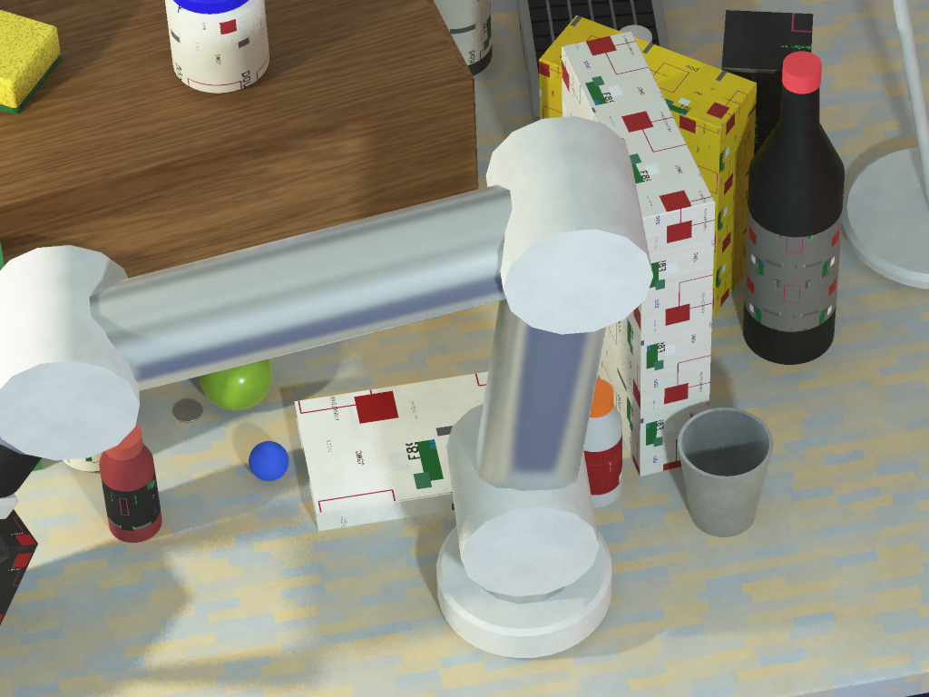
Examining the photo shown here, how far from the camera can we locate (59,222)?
9.170ft

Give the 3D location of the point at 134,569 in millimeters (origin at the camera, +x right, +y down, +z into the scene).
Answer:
(-260, 174, 2806)

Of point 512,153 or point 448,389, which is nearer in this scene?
point 512,153

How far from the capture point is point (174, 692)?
8.929 ft

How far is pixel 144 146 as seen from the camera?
2802 mm

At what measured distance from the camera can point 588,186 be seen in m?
2.44

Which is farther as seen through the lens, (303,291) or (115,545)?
(115,545)

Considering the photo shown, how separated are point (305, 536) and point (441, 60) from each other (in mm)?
398

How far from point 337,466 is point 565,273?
0.46m

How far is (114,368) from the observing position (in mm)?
2462

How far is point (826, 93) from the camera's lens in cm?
315.2

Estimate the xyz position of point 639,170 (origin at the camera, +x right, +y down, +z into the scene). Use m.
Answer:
(0.131, -0.134, 2.673)

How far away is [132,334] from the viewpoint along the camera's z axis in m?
2.47

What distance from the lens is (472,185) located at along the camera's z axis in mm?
2924

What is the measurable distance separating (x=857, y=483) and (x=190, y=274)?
64.0 centimetres

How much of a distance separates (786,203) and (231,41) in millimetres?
454

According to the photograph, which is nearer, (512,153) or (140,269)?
(512,153)
